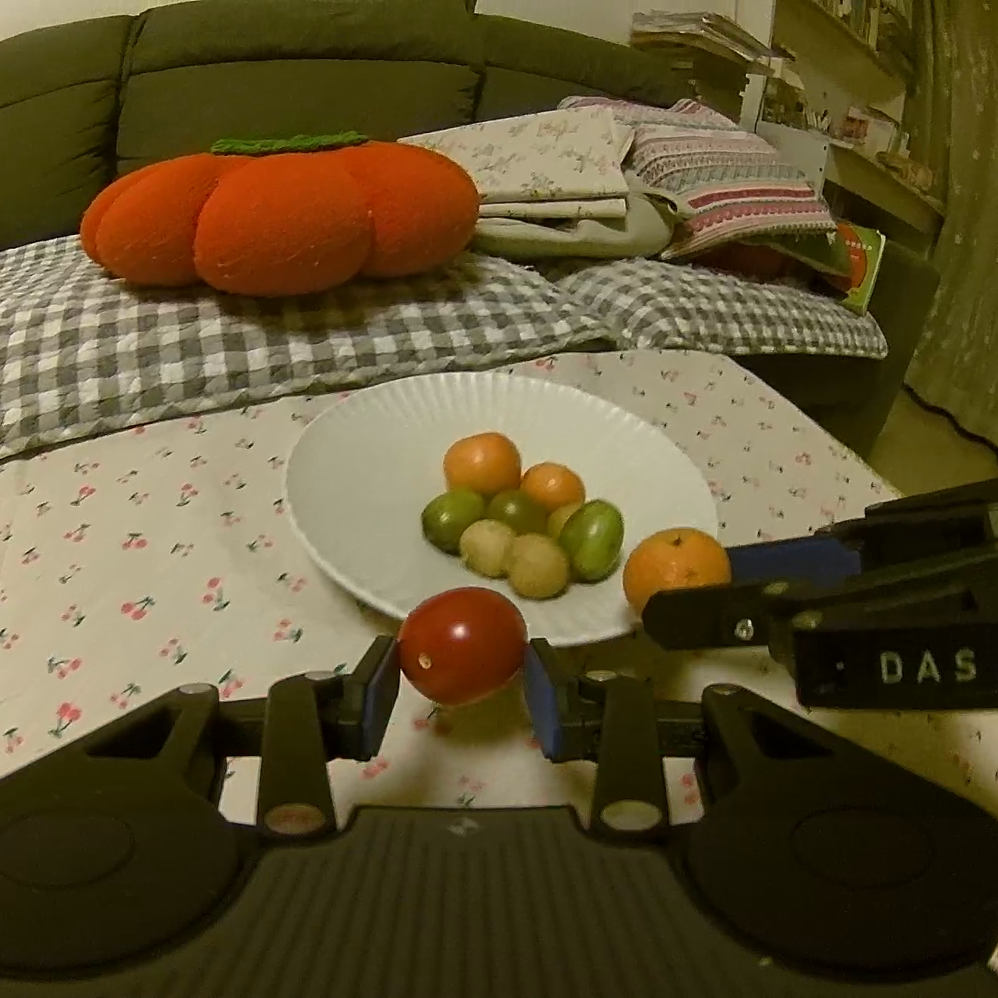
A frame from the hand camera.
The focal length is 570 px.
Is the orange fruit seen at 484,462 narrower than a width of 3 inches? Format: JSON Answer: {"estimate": true}
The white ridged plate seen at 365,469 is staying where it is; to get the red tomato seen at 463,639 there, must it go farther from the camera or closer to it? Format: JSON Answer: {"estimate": "farther"}
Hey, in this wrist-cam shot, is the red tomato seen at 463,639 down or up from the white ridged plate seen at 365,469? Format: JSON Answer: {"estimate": "down"}
